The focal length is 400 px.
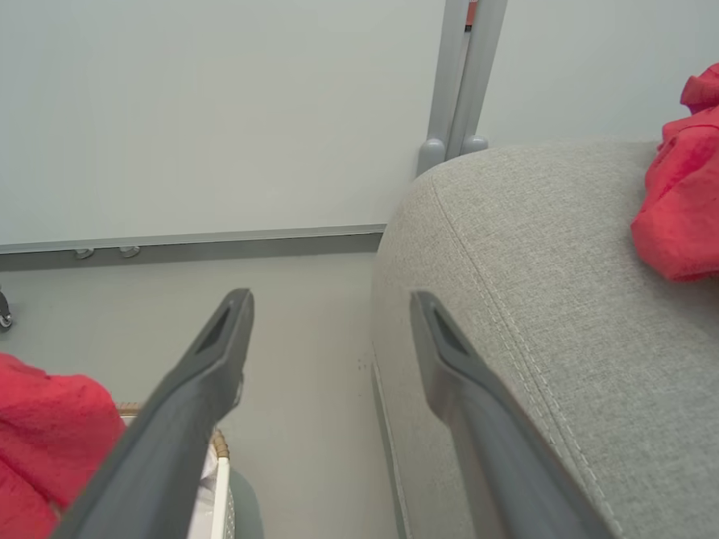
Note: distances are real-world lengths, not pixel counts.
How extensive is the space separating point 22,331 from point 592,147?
2.825 ft

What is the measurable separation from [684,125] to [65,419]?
1.532 ft

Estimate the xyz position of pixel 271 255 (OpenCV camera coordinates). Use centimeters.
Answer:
(-18.2, -3.0, 80.8)

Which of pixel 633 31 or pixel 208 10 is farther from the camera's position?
pixel 633 31

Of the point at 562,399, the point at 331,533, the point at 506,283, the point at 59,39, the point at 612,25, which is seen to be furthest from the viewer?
the point at 612,25

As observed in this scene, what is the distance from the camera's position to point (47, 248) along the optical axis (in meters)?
0.69

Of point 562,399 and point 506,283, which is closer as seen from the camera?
point 562,399

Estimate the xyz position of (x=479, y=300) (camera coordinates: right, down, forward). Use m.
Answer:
(0.075, 0.020, 0.255)

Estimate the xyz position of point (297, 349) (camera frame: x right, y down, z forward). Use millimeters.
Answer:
(-100, 129, 624)

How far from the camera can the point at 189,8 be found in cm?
50.7

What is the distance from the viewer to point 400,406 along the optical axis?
0.32 metres

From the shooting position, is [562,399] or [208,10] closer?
[562,399]

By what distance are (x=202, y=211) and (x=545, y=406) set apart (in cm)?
64.0

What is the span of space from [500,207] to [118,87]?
556 millimetres

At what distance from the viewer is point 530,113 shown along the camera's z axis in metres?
0.66

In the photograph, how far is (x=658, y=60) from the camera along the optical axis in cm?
62.5

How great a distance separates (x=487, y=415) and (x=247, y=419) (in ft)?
1.71

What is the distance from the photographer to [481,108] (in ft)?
2.11

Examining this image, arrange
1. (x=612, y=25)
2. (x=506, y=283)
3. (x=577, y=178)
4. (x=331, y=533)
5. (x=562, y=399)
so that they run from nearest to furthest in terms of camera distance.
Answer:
(x=562, y=399), (x=506, y=283), (x=577, y=178), (x=331, y=533), (x=612, y=25)

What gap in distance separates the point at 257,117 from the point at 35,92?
0.32m

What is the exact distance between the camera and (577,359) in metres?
0.20

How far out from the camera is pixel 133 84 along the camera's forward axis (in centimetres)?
55.0

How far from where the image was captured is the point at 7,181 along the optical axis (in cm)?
60.4
